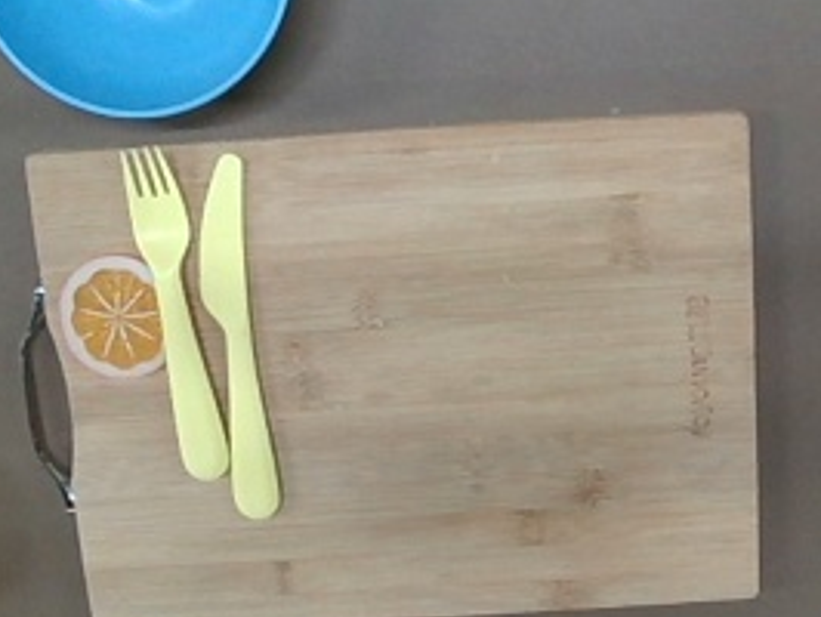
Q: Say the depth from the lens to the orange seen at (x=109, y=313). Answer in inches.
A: Estimated at 21.6 in.
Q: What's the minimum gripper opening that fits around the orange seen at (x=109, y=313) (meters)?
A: It's about 0.047 m across.
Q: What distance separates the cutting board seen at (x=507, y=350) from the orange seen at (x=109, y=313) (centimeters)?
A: ~18.4 cm
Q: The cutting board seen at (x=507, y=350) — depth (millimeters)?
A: It's about 557 mm away.
